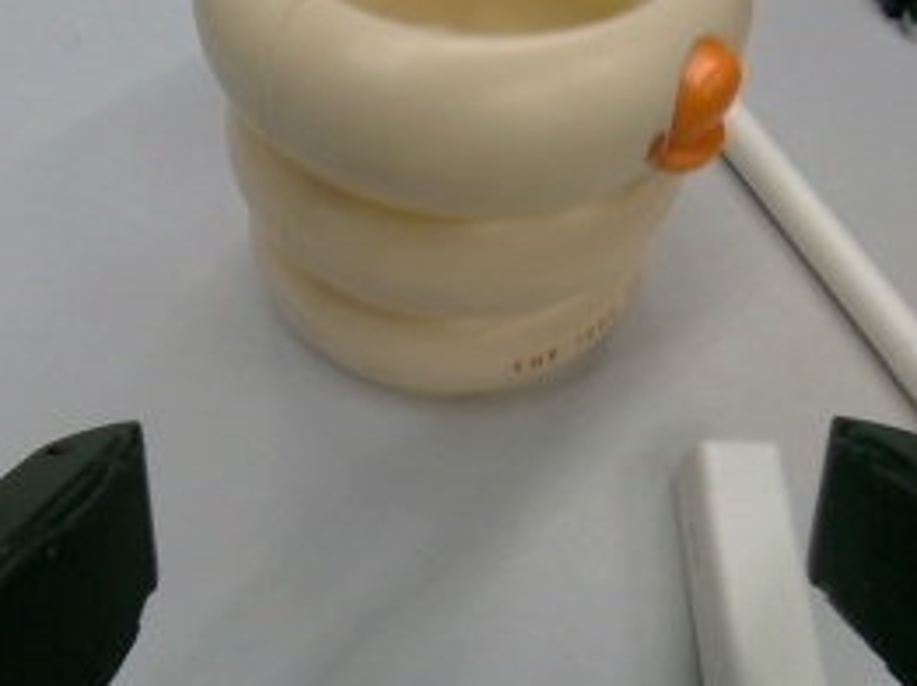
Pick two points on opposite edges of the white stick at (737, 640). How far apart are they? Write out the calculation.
Actual size: about 2.2 cm
Opposite edges: (697, 646), (812, 630)
Size in the image = sqrt((812 - 697)^2 + (646 - 630)^2) = 116 px
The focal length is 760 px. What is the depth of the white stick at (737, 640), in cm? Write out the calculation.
Depth = focal length * actual size / size in the image = 760 * 2.2 / 116 = 14.4 cm
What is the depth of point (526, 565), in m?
0.178
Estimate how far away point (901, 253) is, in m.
0.223
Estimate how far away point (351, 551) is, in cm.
17.9
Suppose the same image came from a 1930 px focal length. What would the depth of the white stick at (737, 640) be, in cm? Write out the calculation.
Depth = focal length * actual size / size in the image = 1930 * 2.2 / 116 = 36.6 cm
